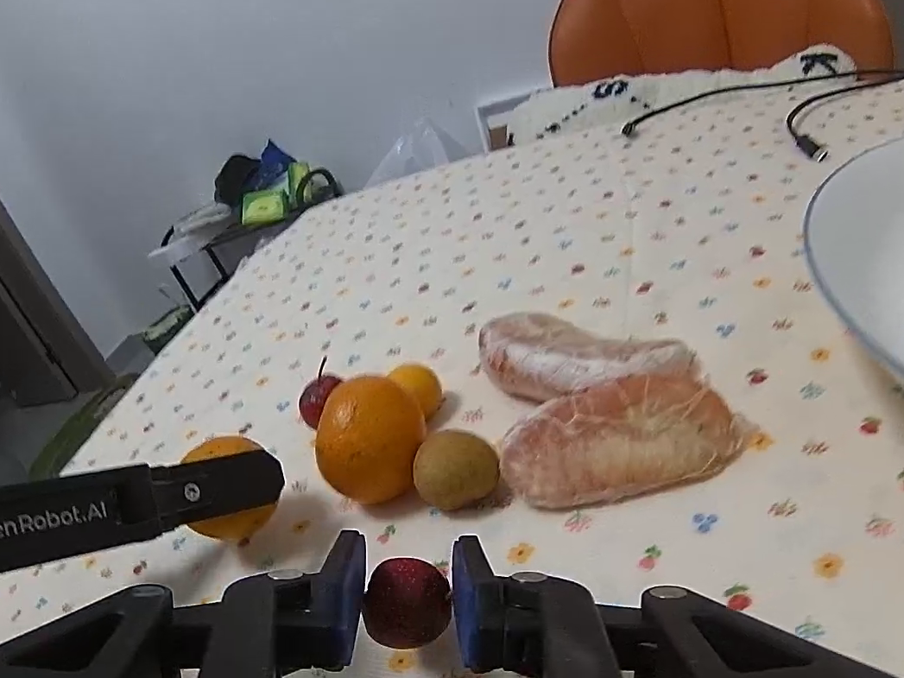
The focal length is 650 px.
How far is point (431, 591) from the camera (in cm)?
12.6
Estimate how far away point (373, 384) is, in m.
0.22
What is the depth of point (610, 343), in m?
0.22
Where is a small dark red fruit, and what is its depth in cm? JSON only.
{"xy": [406, 603], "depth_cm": 12.4}
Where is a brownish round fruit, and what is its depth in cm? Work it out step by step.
Location: (455, 469)
Edge pixels: (413, 473), (499, 467)
Span in pixels = √((499 - 413)² + (473 - 467)²) = 86 px
True span ≈ 2.7 cm
Depth = focal length × true span / span in pixels = 650 × 2.7 / 86 = 20.4 cm
